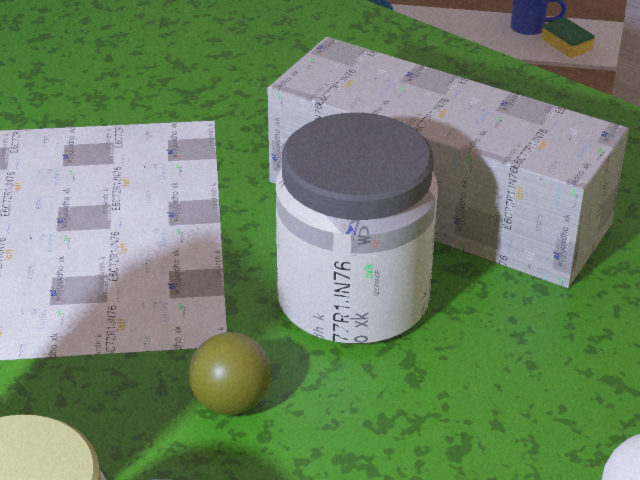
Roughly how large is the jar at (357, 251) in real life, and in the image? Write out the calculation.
Actual size ≈ 11.8 cm
Endpoints: (357, 112), (357, 343)
Apparent size = 343 - 112 = 231 px
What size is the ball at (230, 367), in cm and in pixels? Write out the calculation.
Actual size ≈ 3.9 cm
Endpoints: (230, 332), (230, 414)
Apparent size = 414 - 332 = 82 px
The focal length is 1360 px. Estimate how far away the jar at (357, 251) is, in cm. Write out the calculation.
Depth = focal length * actual size / apparent size = 1360 * 11.8 / 231 = 69.5 cm
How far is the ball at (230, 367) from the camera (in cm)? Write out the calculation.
Depth = focal length * actual size / apparent size = 1360 * 3.9 / 82 = 64.7 cm
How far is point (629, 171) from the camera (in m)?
0.824
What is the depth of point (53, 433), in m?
0.510
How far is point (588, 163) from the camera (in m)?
0.714
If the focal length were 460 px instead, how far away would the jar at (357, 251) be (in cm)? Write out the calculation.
Depth = focal length * actual size / apparent size = 460 * 11.8 / 231 = 23.5 cm
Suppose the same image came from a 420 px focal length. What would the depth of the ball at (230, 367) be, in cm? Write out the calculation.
Depth = focal length * actual size / apparent size = 420 * 3.9 / 82 = 20.0 cm
